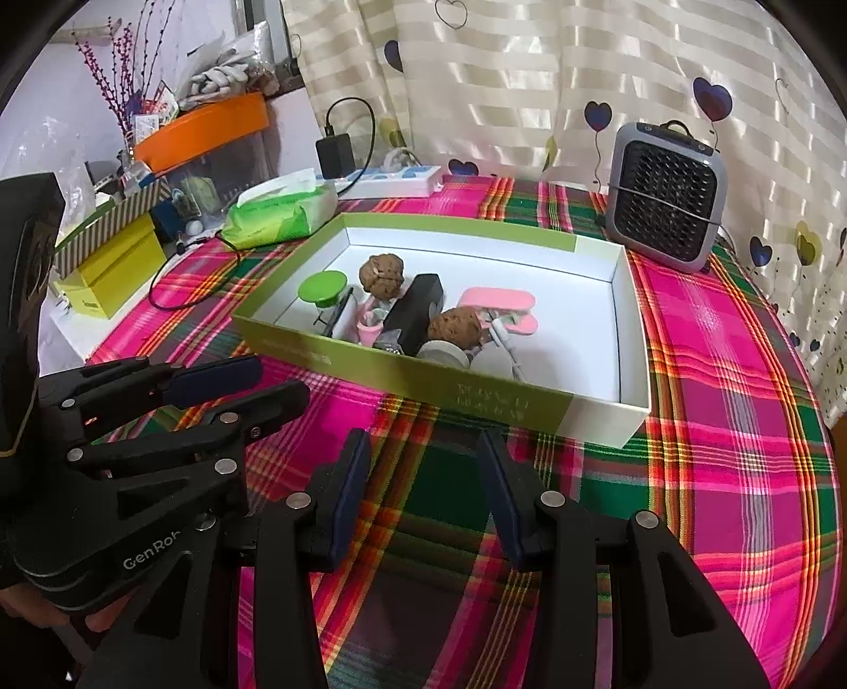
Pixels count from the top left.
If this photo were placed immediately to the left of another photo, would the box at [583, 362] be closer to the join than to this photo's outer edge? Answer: yes
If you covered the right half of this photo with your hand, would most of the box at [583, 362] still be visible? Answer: no
